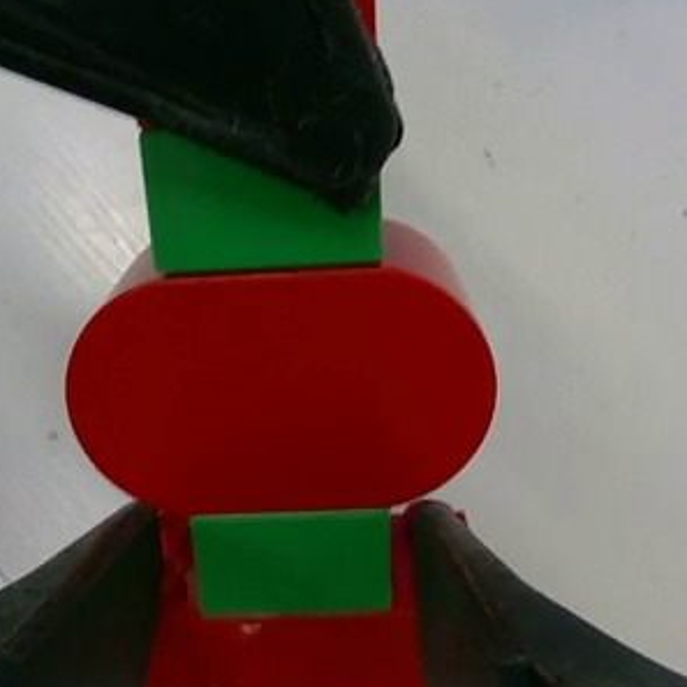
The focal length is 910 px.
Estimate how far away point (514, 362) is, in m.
0.335
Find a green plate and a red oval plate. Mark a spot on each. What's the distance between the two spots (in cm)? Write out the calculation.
Green plate: at (292, 563), depth ≈ 14.5 cm
Red oval plate: at (281, 389), depth ≈ 13.6 cm
Difference in the image plane ≈ 2.7 cm
Depth difference = 14.5 - 13.6 = 0.9 cm
Distance = √(difference in the image plane² + depth difference²) = √(2.7² + 0.9²) = 2.8 cm
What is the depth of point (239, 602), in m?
0.147
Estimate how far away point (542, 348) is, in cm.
33.5
